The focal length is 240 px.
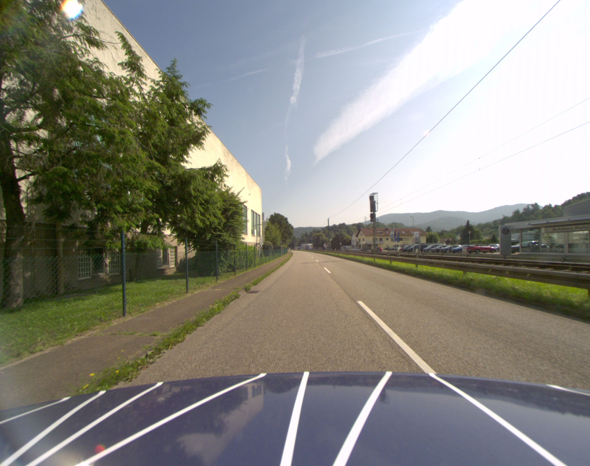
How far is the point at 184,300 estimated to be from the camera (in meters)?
7.74

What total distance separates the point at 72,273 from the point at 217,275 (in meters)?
5.05

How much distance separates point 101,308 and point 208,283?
14.8 feet

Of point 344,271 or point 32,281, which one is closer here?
point 32,281

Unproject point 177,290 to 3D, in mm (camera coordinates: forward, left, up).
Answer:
(9141, 4346, -2137)

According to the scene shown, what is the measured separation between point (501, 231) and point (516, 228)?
263 centimetres

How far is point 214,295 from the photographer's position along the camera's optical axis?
8.54 metres

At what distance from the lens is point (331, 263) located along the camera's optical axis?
2265 centimetres

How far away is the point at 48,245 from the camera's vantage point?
8.69 m

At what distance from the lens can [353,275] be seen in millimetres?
13407

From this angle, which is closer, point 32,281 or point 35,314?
point 35,314

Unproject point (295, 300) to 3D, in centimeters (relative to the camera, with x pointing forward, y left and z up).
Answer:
(762, -3, -216)

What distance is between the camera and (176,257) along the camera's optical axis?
16.5 meters

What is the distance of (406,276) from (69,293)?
45.8ft

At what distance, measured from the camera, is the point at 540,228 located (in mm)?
27115

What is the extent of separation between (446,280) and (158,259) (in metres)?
15.0

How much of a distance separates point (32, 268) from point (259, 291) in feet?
23.6

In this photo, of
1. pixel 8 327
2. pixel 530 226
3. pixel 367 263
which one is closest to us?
pixel 8 327

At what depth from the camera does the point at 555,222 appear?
972 inches

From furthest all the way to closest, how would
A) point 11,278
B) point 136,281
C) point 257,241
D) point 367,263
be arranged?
point 257,241, point 367,263, point 136,281, point 11,278

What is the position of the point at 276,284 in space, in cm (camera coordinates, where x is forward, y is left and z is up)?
(1137, 84, -243)

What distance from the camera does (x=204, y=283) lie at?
10307 mm

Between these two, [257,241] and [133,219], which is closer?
[133,219]
